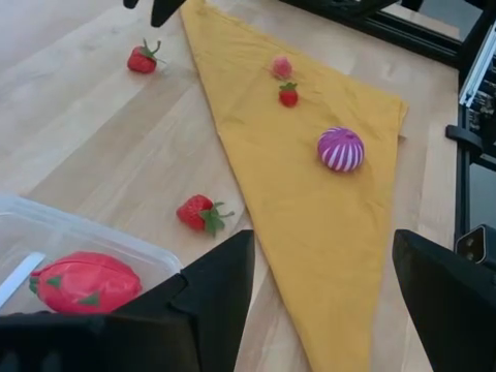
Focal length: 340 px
If the red toy fruit at <86, 284> stays put and the pink ball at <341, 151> is nudged so they touch, which way is the pink ball nudged, right or left, as the camera sees it? left
A curtain drawn sideways across the camera's view hides the strawberry at <198, 216> sooner than the pink ball. Was it drawn from the right or left? left
If the red toy fruit at <86, 284> were pushed directly toward the centre of the photo, which way would it move in the image, left or right? right
If two balls were rolled at equal speed straight from the camera, one to the pink ball and one to the red toy fruit at <86, 284>, which object would be hit later, the red toy fruit at <86, 284> or the pink ball? the pink ball
With two side-by-side cameras at this spot, which would have the bigger pixel offset between views: the pink ball or the red toy fruit at <86, 284>? the red toy fruit
